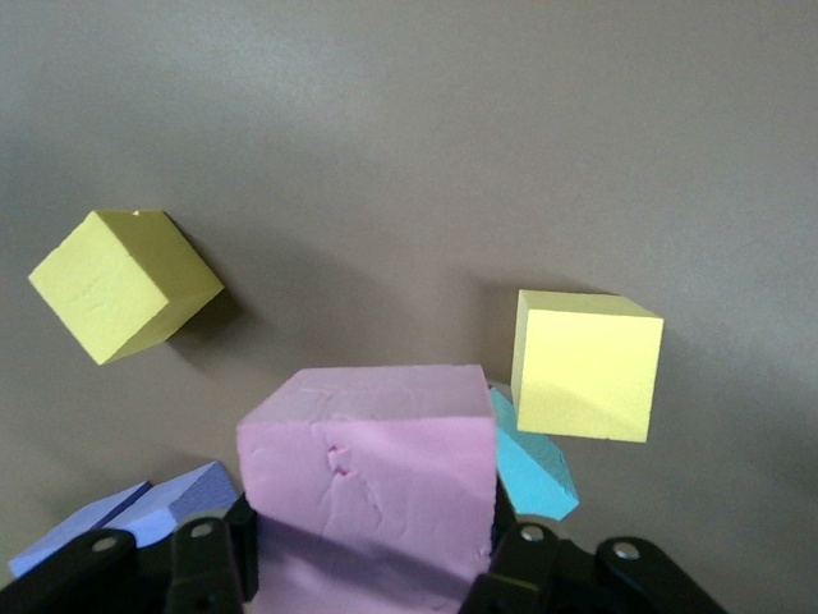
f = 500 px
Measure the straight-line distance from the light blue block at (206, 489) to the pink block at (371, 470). 9.8 inches
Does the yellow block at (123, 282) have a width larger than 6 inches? no
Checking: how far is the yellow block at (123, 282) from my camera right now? 10.2 inches
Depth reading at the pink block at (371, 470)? 4.5 inches
